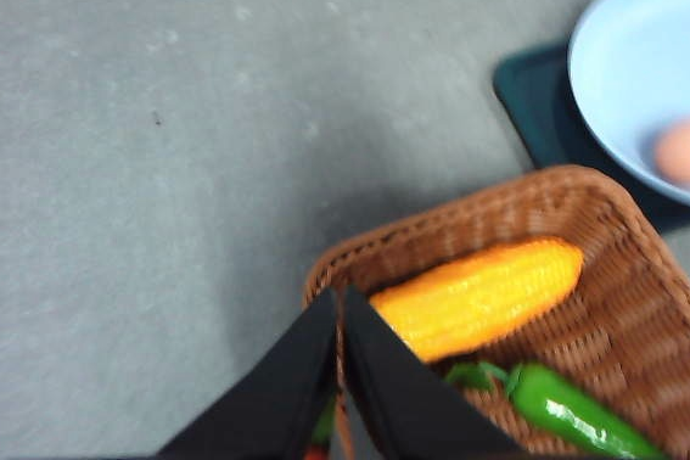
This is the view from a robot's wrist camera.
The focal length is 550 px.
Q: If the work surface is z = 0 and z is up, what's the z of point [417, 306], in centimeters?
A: 6.4
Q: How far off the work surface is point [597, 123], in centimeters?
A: 2.3
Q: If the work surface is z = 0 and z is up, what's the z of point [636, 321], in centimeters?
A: 3.6
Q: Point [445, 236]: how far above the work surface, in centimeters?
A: 5.0
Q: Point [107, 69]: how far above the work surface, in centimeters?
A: 0.0
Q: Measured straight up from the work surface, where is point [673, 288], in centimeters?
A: 6.6
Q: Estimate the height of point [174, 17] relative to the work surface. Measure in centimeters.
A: 0.0
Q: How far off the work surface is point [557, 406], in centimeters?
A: 4.7
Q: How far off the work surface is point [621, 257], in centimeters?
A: 4.8
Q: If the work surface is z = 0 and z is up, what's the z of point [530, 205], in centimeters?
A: 5.3
